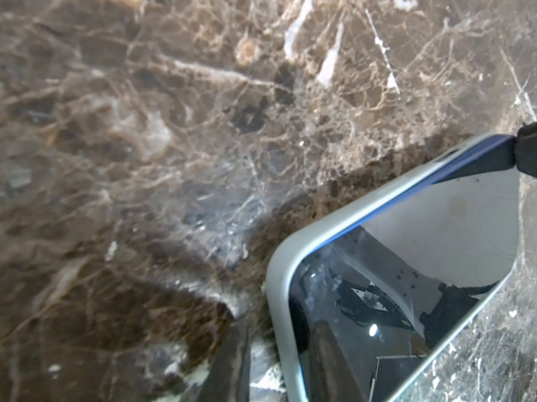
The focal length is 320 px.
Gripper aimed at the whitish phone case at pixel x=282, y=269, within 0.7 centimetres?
no

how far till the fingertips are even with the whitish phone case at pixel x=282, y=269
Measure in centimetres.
about 1.0 centimetres

